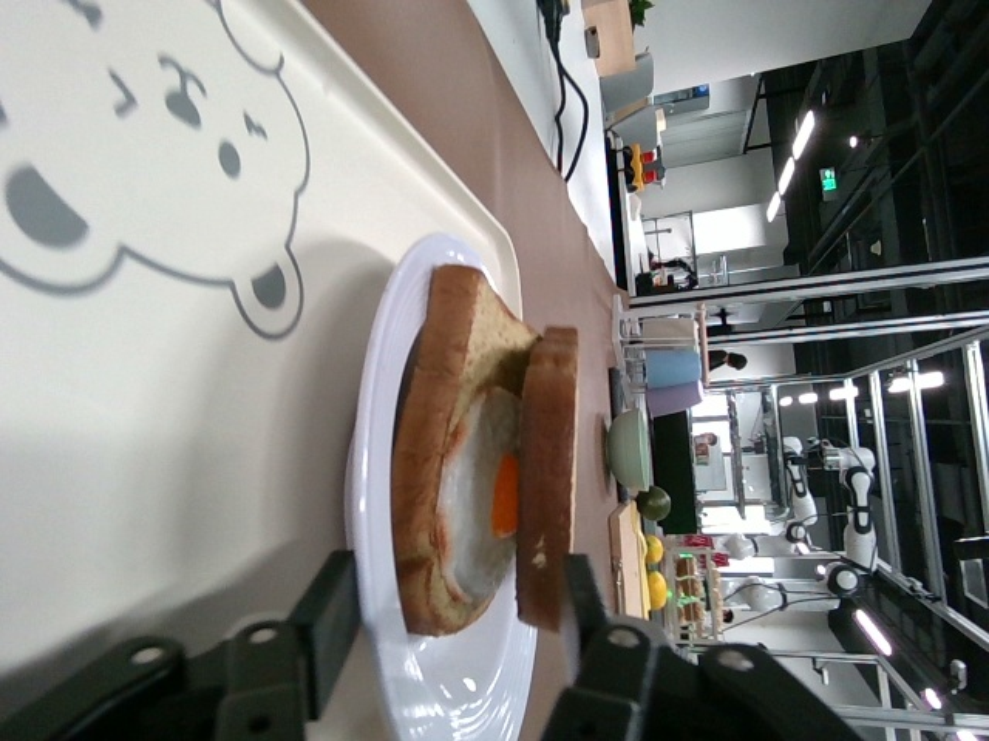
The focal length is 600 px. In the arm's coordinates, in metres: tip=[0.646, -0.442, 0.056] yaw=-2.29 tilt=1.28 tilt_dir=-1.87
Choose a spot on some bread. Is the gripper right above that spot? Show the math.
Bread: pixel (547, 436)
Spot straight below the gripper: (400, 603)
Error right in the image ≈ 0.036 m
Error up in the image ≈ 0.053 m
Image right, in the arm's axes = (cos(yaw), sin(yaw)) = (cos(-2.29), sin(-2.29)) = (-0.659, -0.752)
Image up, in the arm's axes = (-sin(yaw), cos(yaw)) = (0.752, -0.659)
Move = error right * image right + error up * image up = 0.036 * (-0.659, -0.752) + 0.053 * (0.752, -0.659) = (0.016, -0.062) m
New position = tip + move = (0.646, -0.442) + (0.016, -0.062) = (0.662, -0.504) m
Distance to move = sqrt(0.016^2 + (-0.062)^2) = 0.064 m
Lined up (within 0.02 m)? 0.064 >= 0.02, so no
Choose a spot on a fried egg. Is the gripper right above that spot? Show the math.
Fried egg: pixel (479, 482)
Spot straight below the gripper: (400, 603)
Error right in the image ≈ 0.049 m
Error up in the image ≈ 0.041 m
Image right, in the arm's axes = (cos(yaw), sin(yaw)) = (cos(-2.29), sin(-2.29)) = (-0.659, -0.752)
Image up, in the arm's axes = (-sin(yaw), cos(yaw)) = (0.752, -0.659)
Move = error right * image right + error up * image up = 0.049 * (-0.659, -0.752) + 0.041 * (0.752, -0.659) = (-0.001, -0.064) m
New position = tip + move = (0.646, -0.442) + (-0.001, -0.064) = (0.645, -0.506) m
Distance to move = sqrt((-0.001)^2 + (-0.064)^2) = 0.064 m
Lined up (within 0.02 m)? 0.064 >= 0.02, so no
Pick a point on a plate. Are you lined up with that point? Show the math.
Plate: pixel (458, 686)
Spot straight below the gripper: (400, 603)
Error right in the image ≈ 0.086 m
Error up in the image ≈ -0.035 m
Image right, in the arm's axes = (cos(yaw), sin(yaw)) = (cos(-2.29), sin(-2.29)) = (-0.659, -0.752)
Image up, in the arm's axes = (-sin(yaw), cos(yaw)) = (0.752, -0.659)
Move = error right * image right + error up * image up = 0.086 * (-0.659, -0.752) + (-0.035) * (0.752, -0.659) = (-0.083, -0.042) m
New position = tip + move = (0.646, -0.442) + (-0.083, -0.042) = (0.563, -0.484) m
Distance to move = sqrt((-0.083)^2 + (-0.042)^2) = 0.093 m
Lined up (within 0.02 m)? 0.093 >= 0.02, so no
